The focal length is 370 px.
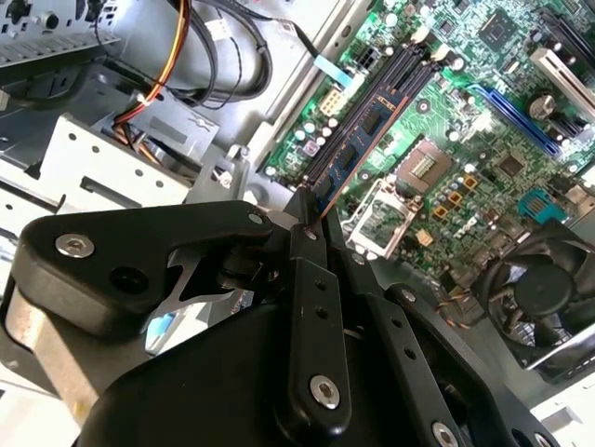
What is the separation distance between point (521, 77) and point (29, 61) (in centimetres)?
33.2

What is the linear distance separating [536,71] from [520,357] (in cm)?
22.3

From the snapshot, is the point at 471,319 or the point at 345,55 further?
the point at 471,319

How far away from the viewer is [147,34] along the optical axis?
0.277 m

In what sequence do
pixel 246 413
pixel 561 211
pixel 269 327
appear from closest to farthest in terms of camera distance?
pixel 246 413, pixel 269 327, pixel 561 211

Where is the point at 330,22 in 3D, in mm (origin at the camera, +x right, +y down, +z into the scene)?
(26, -154, 281)

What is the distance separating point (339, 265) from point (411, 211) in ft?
0.821

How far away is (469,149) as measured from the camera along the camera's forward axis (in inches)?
12.71

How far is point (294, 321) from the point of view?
0.075 meters

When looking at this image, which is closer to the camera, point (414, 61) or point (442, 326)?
point (442, 326)

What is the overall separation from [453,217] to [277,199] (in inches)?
6.79

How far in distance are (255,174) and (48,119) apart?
0.172 metres

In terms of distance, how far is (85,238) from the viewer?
7.2cm

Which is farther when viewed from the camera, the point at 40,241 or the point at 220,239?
the point at 220,239

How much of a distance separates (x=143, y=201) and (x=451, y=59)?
0.233m

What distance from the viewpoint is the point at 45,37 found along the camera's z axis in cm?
19.4

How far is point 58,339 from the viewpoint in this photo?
0.063 m

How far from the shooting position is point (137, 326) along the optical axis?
6.8cm

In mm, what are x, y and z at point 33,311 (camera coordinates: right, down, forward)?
(-48, 16, 66)

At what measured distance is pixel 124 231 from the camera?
3.12 inches

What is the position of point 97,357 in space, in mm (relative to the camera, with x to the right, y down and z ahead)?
(-35, 23, 63)

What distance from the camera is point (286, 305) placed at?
3.31 inches

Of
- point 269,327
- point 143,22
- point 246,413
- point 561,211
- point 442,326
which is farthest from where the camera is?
point 561,211
